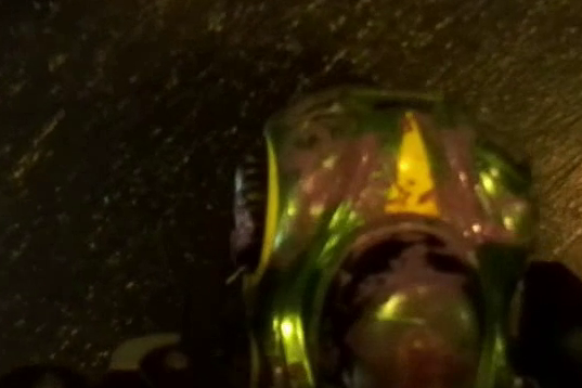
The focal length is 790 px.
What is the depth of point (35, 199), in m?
0.205
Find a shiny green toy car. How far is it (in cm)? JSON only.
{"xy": [384, 231], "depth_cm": 15.0}
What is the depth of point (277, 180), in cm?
16.0
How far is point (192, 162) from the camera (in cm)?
20.4
